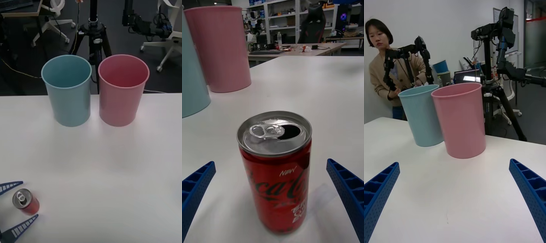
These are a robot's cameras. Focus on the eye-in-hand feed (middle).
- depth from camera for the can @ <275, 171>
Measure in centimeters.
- approx. 9.2 centimeters
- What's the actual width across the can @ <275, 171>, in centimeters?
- approx. 4.7 centimeters
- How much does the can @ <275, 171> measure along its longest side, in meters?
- approx. 0.109 meters
